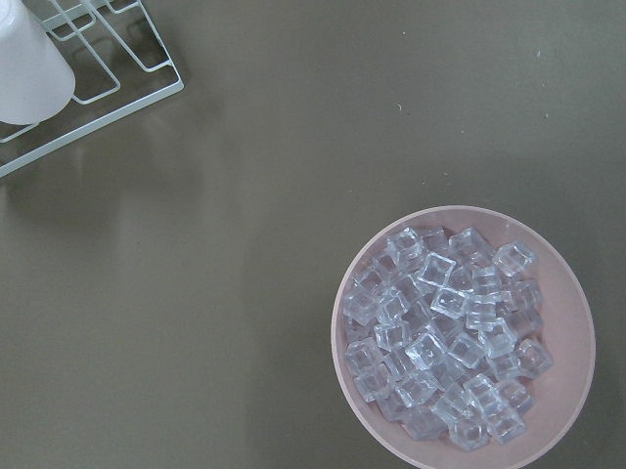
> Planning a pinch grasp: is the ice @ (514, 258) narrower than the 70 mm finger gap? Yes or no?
yes
